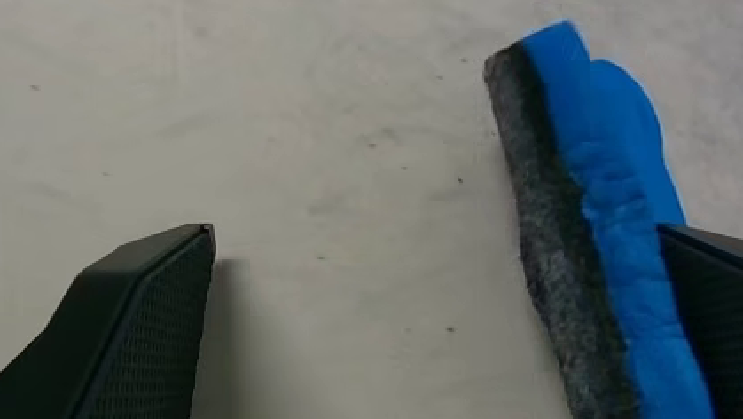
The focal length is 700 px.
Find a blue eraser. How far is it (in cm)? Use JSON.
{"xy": [621, 309], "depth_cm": 9.2}
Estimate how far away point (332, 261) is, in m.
0.11
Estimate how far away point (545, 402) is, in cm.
10.8
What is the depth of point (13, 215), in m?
0.11
